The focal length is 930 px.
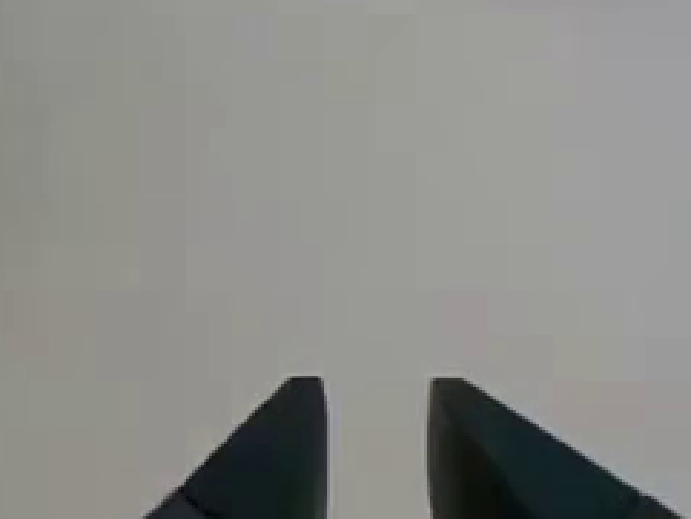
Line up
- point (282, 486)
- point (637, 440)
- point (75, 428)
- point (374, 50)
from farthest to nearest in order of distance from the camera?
1. point (374, 50)
2. point (637, 440)
3. point (75, 428)
4. point (282, 486)

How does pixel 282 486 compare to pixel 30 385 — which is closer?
pixel 282 486

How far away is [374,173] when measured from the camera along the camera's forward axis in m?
0.383

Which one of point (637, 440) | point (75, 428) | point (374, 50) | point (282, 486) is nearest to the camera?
point (282, 486)

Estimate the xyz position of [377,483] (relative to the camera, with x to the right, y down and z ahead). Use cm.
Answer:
(1.0, 7.4, 30.8)

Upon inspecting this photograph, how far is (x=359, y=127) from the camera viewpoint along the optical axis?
396 millimetres

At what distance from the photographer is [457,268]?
1.207 feet

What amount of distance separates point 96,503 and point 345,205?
0.501ft

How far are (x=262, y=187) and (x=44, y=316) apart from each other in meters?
0.100

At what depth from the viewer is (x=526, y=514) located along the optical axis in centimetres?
7.2

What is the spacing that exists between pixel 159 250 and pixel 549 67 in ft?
0.712

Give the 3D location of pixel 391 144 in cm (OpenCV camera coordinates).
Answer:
(1.9, -4.8, 39.5)

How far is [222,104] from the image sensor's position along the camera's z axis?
1.255 ft

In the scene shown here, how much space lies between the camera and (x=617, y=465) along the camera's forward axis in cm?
33.7

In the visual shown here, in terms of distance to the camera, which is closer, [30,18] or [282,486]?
[282,486]

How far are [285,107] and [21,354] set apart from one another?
0.154m

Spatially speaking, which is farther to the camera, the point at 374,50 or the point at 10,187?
the point at 374,50

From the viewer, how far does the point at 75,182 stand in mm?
343

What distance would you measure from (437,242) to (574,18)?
0.171 metres

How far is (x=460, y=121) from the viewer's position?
41.3 centimetres

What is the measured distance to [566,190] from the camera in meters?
0.406

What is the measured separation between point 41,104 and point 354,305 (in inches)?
5.71

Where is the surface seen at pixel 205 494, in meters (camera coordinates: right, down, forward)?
(-0.011, 0.019, 0.075)
